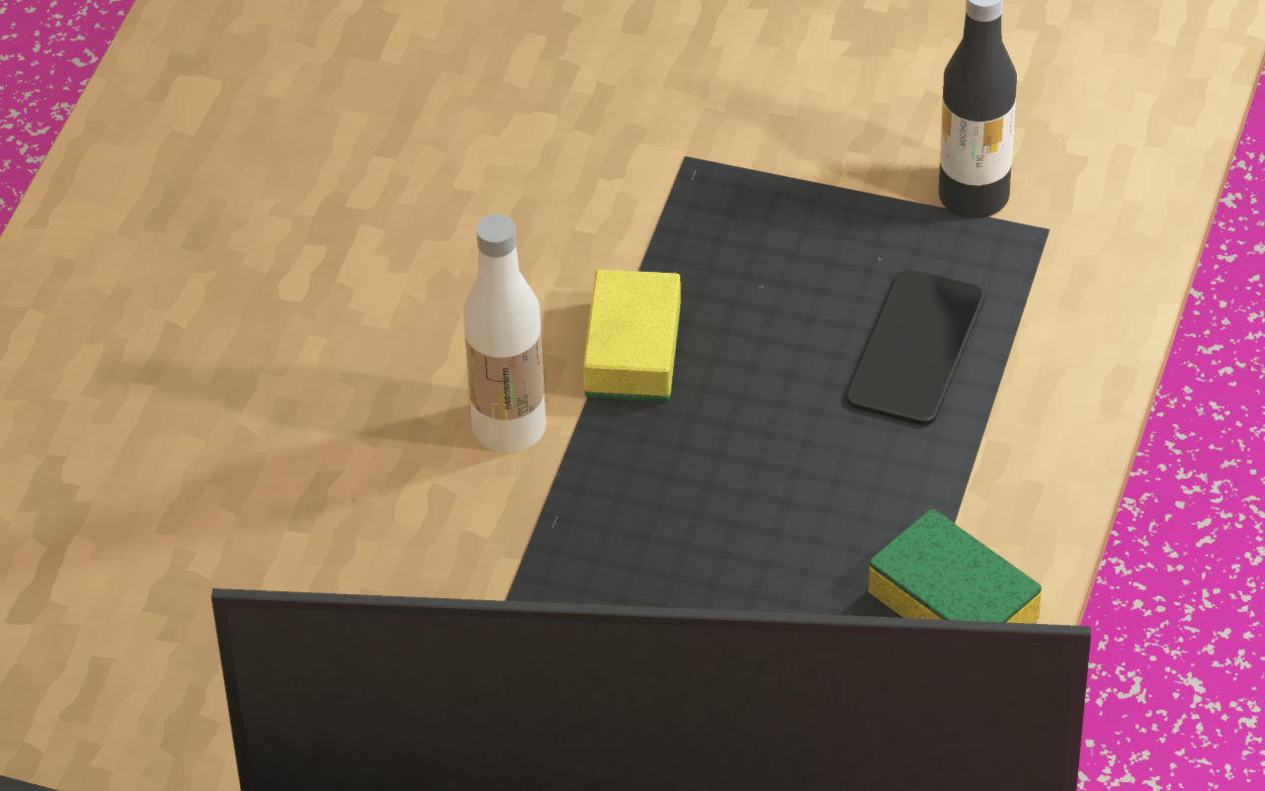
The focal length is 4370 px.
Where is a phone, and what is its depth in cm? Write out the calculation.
Location: (916, 346)
Endpoints: (874, 329), (958, 363)
Size in the image = sqrt((958 - 874)^2 + (363 - 329)^2) = 91 px
True size: about 7.6 cm
Depth = focal length * true size / size in the image = 4370 * 7.6 / 91 = 365.0 cm
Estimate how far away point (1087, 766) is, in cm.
418.8
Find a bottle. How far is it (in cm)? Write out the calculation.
Location: (503, 344)
Endpoints: (464, 335), (539, 330)
Size in the image = sqrt((539 - 464)^2 + (335 - 330)^2) = 75 px
True size: about 5.9 cm
Depth = focal length * true size / size in the image = 4370 * 5.9 / 75 = 343.8 cm
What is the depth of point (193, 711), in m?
3.34
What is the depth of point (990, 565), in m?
3.36
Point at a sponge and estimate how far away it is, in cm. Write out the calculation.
Location: (632, 335)
Endpoints: (588, 330), (676, 340)
Size in the image = sqrt((676 - 588)^2 + (340 - 330)^2) = 89 px
True size: about 7.2 cm
Depth = focal length * true size / size in the image = 4370 * 7.2 / 89 = 353.5 cm
